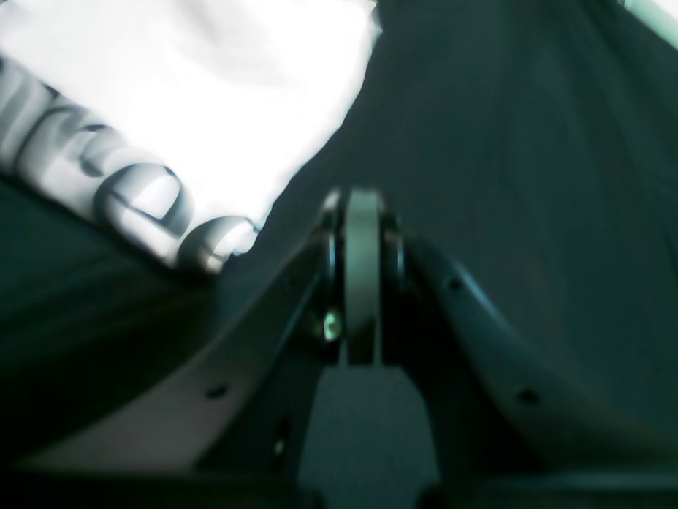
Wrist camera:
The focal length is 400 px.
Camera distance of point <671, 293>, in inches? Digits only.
11.4
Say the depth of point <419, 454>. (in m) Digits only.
0.206
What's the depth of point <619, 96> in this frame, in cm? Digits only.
34.8
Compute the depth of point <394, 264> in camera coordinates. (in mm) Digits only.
90
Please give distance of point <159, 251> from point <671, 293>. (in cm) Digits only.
35.7
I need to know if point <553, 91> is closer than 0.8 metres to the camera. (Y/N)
Y
